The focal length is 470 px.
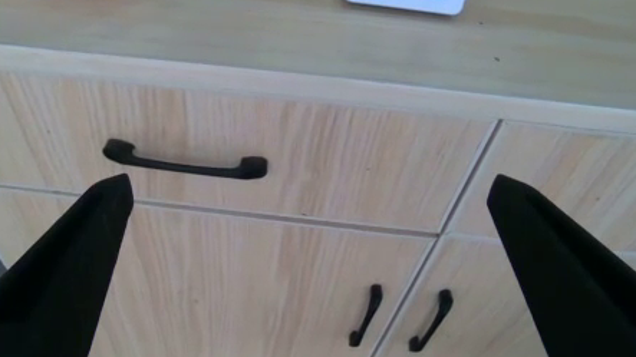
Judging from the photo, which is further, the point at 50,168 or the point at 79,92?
the point at 50,168

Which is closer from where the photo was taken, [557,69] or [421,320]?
[557,69]

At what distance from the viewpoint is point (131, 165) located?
385 millimetres

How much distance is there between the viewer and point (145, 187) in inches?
15.77

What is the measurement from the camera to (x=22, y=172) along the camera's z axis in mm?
398

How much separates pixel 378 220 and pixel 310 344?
0.840 ft

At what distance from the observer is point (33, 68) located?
319 millimetres

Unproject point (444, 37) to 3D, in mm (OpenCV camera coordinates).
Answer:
(94, -104, 378)

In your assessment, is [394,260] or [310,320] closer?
[394,260]

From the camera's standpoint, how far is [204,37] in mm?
342

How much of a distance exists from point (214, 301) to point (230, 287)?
0.040 m

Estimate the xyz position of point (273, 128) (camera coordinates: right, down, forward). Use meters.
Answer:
(-0.032, -0.035, 0.350)

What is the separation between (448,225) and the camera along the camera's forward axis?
0.421 m

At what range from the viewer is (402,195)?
15.56 inches

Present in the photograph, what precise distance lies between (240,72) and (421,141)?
13.6 cm

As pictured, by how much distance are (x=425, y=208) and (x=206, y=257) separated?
21.6 cm

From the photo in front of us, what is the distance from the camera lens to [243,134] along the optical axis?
0.354 metres
